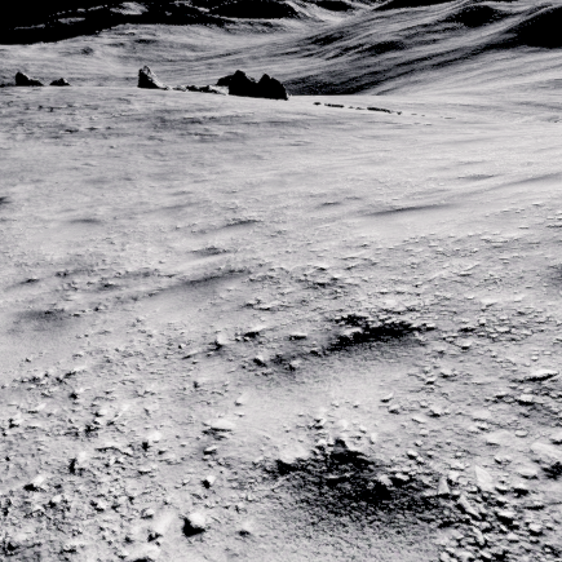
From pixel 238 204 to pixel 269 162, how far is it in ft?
15.4

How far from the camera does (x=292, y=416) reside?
1949mm

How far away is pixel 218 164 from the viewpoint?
12029 millimetres

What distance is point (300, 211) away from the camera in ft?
20.6

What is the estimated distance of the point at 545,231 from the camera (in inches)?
120

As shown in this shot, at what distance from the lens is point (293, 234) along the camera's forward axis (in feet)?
17.4

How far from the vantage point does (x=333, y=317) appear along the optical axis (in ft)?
9.08

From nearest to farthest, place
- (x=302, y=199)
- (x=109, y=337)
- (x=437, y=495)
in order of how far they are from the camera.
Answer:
1. (x=437, y=495)
2. (x=109, y=337)
3. (x=302, y=199)

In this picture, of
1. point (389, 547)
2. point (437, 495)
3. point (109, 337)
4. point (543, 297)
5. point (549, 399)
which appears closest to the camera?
point (389, 547)

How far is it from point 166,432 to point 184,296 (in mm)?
1994

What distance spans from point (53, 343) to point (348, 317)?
8.37 ft

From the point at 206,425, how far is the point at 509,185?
471 cm

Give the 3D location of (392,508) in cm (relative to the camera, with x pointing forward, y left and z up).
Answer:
(134, -39, -80)

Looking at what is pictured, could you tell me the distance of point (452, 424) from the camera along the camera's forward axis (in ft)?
5.25

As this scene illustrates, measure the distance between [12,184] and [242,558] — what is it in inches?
558

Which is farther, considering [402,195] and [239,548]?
[402,195]

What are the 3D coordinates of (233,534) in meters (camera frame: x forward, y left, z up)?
(1.44, 0.17, -0.93)

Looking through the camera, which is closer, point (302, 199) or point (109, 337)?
point (109, 337)

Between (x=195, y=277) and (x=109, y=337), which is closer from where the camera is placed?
(x=109, y=337)

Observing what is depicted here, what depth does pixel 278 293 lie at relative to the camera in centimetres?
342

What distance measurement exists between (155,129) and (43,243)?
47.7 feet

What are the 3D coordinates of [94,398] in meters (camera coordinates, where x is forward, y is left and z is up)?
(2.64, 1.15, -0.74)

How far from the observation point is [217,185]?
29.9 ft
